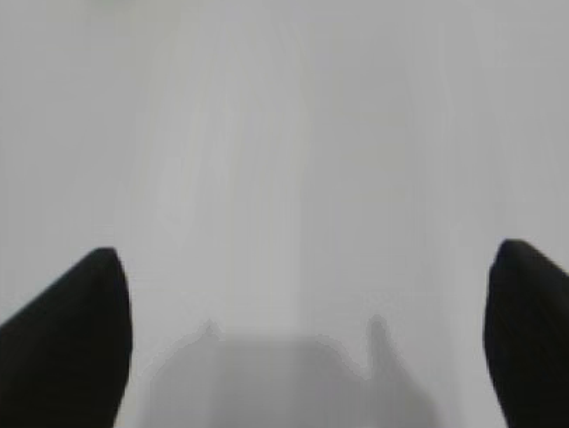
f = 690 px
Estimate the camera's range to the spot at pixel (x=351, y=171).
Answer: 0.299 meters
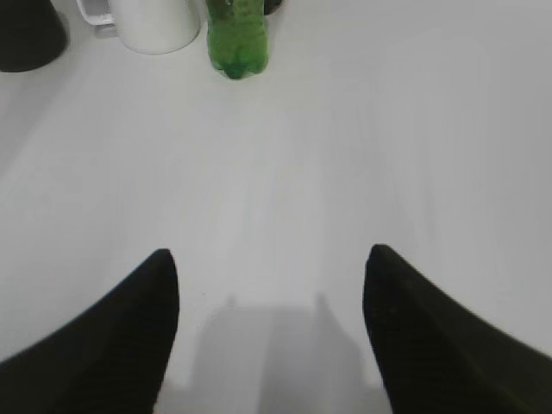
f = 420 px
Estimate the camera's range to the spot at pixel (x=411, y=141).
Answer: 0.338 meters
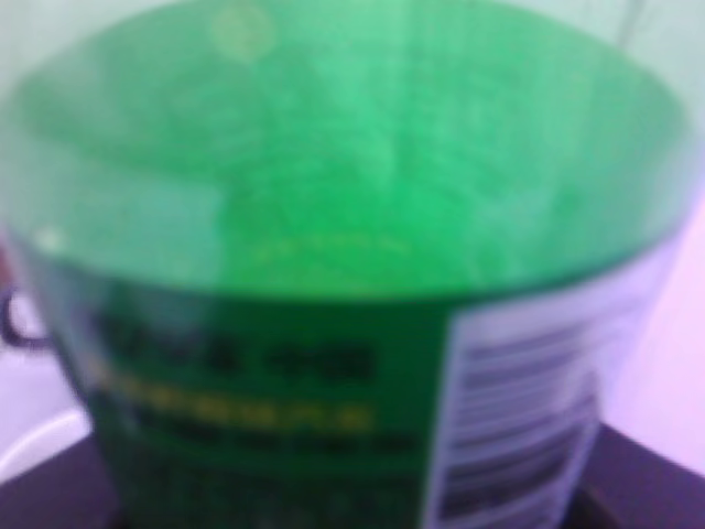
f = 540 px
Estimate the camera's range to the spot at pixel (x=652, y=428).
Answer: 0.291 meters
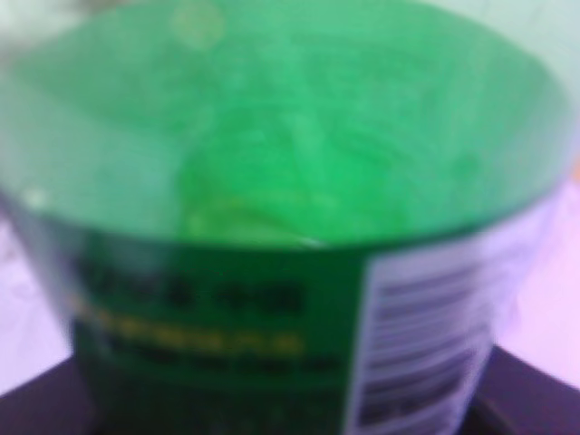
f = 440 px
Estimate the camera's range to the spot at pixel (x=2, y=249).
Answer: 0.214 meters
